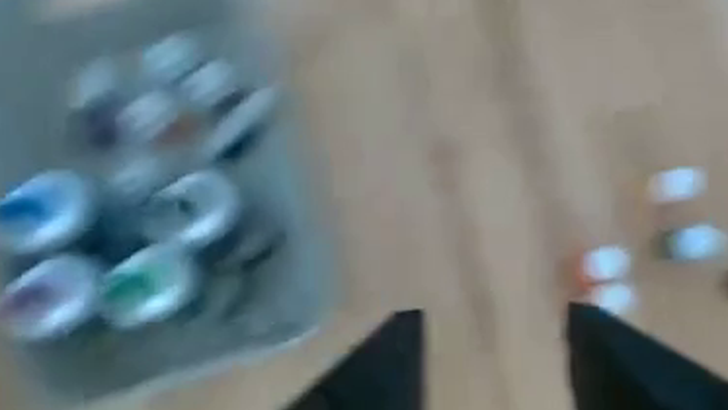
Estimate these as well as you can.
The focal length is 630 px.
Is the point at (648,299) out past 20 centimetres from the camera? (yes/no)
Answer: yes
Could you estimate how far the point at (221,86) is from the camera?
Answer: 37.4 centimetres
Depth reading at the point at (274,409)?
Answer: 35.4 centimetres
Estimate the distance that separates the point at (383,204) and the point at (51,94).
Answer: 19.7 centimetres
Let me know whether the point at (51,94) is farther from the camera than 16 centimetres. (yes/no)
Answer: yes
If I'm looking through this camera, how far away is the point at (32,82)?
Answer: 37.5 centimetres
